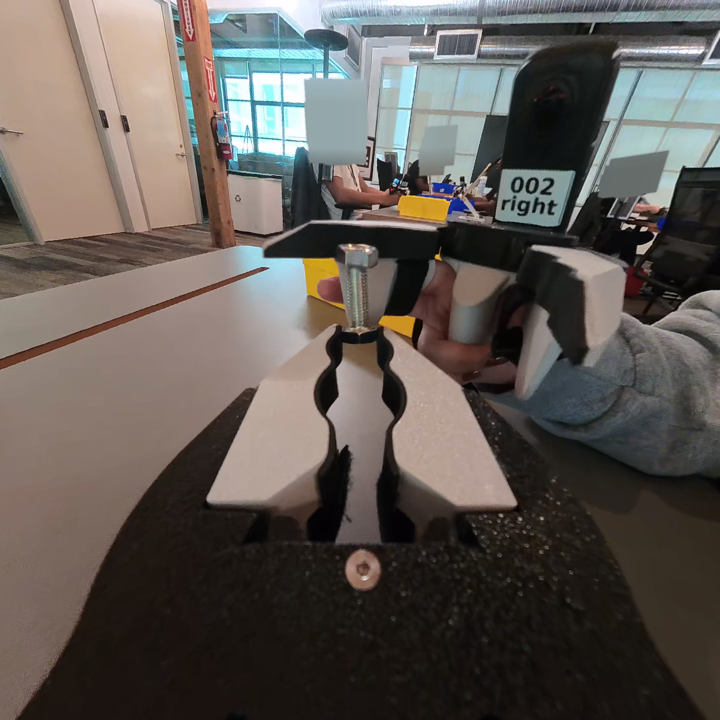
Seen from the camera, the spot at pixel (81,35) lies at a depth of 2867 millimeters.
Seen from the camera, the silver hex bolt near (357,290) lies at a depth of 133 millimeters.
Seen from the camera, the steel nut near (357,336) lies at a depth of 136 millimeters.
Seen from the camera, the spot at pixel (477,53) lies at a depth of 4737 millimeters.
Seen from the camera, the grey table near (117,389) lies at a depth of 259 millimeters.
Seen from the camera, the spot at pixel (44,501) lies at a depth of 172 millimeters.
